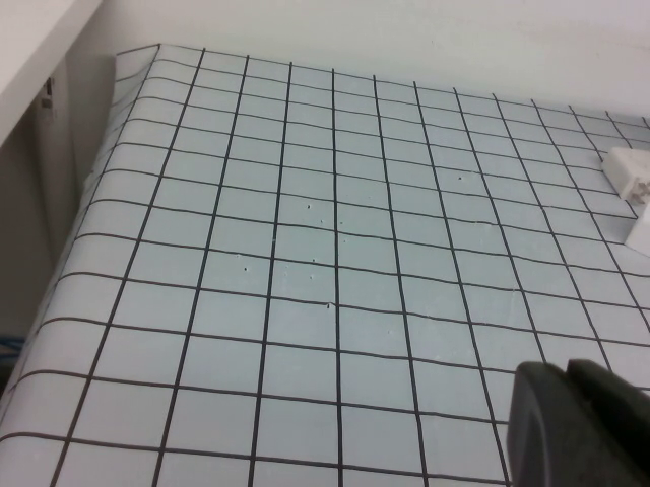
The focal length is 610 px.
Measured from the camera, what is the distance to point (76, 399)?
34.1 cm

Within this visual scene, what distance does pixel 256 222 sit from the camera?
0.48m

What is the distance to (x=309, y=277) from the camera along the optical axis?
446 mm

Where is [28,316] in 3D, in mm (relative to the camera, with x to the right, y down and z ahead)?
(-463, 102, 981)

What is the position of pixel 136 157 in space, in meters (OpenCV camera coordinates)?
(-0.156, -0.080, 0.520)

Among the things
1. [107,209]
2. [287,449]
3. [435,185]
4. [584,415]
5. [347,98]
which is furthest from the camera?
[347,98]

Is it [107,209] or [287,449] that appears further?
[107,209]

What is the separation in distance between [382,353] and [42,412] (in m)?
0.20

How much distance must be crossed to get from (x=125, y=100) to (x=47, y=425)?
38.9 cm

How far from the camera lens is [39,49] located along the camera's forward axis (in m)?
0.48

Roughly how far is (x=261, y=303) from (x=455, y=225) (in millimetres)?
198

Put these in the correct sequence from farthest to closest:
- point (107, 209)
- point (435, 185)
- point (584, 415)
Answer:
point (435, 185) → point (107, 209) → point (584, 415)

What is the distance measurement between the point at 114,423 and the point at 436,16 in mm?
552

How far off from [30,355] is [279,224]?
202 millimetres

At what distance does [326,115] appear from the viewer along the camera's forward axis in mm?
632

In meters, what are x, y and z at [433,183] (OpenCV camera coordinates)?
(0.104, -0.064, 0.571)

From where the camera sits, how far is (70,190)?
77.9cm

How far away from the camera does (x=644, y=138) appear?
2.351ft

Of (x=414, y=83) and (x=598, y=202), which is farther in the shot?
(x=414, y=83)

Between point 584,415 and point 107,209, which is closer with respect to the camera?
point 584,415

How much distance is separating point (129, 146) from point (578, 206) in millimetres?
413

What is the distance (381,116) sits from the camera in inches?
25.60

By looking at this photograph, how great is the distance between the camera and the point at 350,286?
0.45 m
